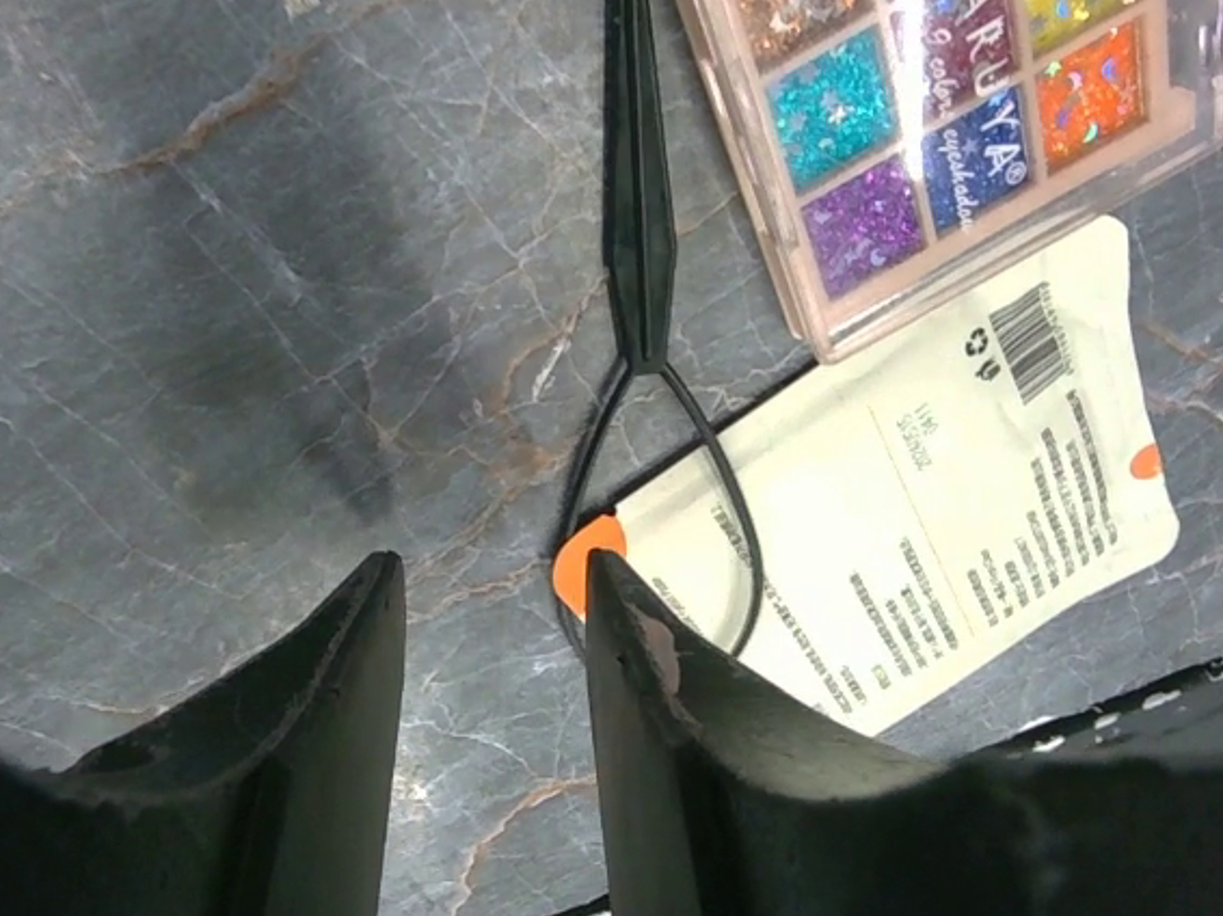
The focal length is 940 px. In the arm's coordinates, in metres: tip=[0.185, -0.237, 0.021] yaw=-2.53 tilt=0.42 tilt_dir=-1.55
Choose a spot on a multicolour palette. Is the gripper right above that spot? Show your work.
Multicolour palette: at (969, 76)
Spot straight below the gripper: (472, 523)
Offset right in the image ≈ 0.072 m
Offset up in the image ≈ 0.070 m
Image right, in the arm's axes = (cos(yaw), sin(yaw)) = (cos(-2.53), sin(-2.53)) = (-0.819, -0.574)
Image up, in the arm's axes = (-sin(yaw), cos(yaw)) = (0.574, -0.819)
Move = offset right × image right + offset up × image up = 0.072 × (-0.819, -0.574) + 0.070 × (0.574, -0.819) = (-0.019, -0.099) m
Target = tip + move = (0.185, -0.237) + (-0.019, -0.099) = (0.166, -0.336) m
Distance to move = √((-0.019)² + (-0.099)²) = 0.101 m
Lined up (within 0.02 m)? 0.101 ≥ 0.02, so no
